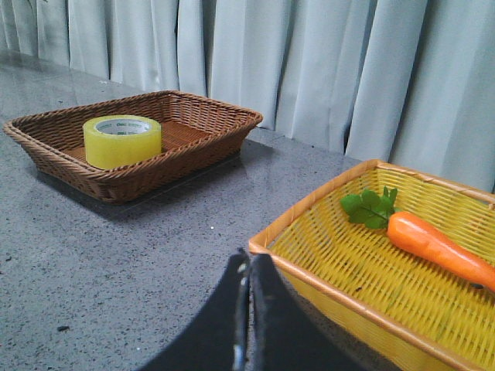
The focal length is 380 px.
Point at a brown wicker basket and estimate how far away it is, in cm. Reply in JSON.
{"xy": [195, 119], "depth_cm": 73.6}
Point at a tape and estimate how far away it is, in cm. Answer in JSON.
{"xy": [117, 139], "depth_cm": 52.4}
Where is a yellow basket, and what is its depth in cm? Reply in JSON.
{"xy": [414, 312], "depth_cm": 35.4}
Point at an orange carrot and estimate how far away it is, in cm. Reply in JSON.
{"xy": [411, 233], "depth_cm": 41.5}
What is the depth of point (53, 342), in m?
0.302
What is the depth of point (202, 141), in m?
0.536
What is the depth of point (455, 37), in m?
0.559
